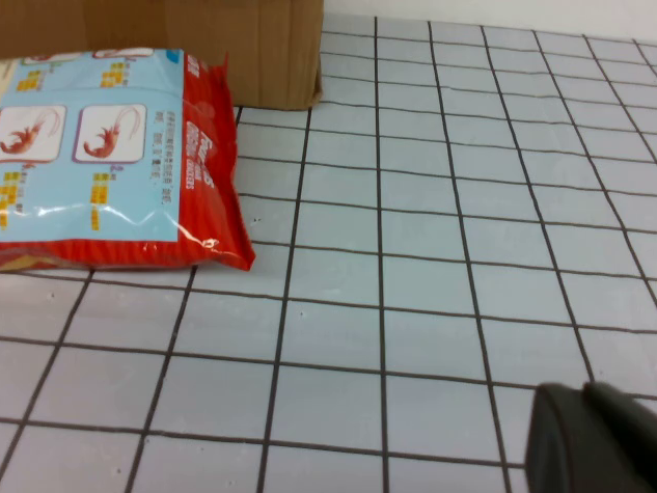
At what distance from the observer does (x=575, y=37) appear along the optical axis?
573 mm

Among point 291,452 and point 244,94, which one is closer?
point 291,452

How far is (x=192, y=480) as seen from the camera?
0.235 m

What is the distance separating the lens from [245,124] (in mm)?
418

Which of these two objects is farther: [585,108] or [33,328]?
[585,108]

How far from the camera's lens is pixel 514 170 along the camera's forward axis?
1.336 feet

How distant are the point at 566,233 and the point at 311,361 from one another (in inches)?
6.95

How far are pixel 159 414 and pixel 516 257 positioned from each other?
0.664 feet

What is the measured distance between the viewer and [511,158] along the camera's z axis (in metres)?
0.417

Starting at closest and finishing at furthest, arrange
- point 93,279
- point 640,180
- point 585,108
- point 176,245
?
point 176,245 < point 93,279 < point 640,180 < point 585,108

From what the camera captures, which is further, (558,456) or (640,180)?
(640,180)

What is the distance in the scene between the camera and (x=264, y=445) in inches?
9.76

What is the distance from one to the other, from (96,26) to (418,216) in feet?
0.745

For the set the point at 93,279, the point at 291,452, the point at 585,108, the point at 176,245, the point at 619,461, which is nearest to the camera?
the point at 619,461

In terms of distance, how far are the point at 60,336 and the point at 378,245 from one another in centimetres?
16.3

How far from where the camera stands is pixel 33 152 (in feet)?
0.916

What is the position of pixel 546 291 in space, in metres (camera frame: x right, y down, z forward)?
(0.113, 0.023, 0.327)

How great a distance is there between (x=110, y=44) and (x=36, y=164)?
15.1 centimetres

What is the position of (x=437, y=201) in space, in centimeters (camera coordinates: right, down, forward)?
(6.5, -2.7, 37.5)

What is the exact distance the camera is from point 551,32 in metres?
0.575

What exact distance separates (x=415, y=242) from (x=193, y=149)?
0.129 metres

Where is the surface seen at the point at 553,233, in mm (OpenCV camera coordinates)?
(129, -8, 363)

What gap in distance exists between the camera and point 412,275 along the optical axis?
326 millimetres
